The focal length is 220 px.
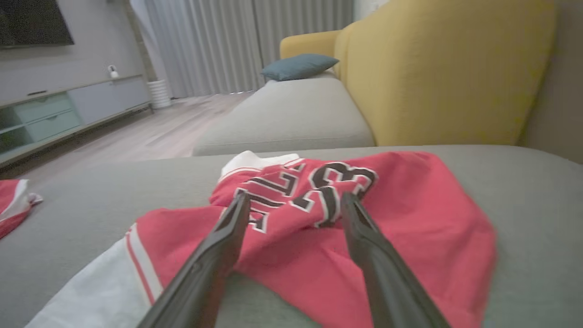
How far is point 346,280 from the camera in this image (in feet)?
0.575

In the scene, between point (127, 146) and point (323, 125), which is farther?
point (127, 146)

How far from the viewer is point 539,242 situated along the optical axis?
20.2 cm

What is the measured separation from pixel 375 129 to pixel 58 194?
0.755 metres

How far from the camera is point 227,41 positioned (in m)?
3.366

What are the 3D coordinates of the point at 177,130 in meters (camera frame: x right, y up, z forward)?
(-1.062, 0.480, 2.073)

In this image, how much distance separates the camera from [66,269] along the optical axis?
0.237 m

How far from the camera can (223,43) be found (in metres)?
3.385

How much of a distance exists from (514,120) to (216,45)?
3.902m

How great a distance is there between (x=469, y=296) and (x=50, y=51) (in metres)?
3.341

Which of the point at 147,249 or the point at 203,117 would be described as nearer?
the point at 147,249

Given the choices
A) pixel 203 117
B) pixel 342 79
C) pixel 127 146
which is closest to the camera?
pixel 342 79

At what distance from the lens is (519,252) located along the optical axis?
19.6 cm

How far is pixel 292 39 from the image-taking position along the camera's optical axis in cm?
258.1

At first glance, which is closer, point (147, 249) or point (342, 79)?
point (147, 249)

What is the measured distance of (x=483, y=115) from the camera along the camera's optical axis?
0.482 meters

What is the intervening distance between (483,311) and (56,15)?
3.430 meters

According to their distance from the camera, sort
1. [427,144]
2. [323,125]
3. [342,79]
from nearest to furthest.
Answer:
[427,144]
[323,125]
[342,79]

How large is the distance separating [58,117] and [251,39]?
101.58 inches

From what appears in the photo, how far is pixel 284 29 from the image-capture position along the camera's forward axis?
3.215m

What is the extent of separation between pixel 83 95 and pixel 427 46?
2726mm

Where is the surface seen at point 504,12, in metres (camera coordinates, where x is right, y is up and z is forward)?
(0.396, 0.316, 0.389)

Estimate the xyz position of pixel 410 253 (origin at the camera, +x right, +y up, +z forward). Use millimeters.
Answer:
(100, -60, 189)
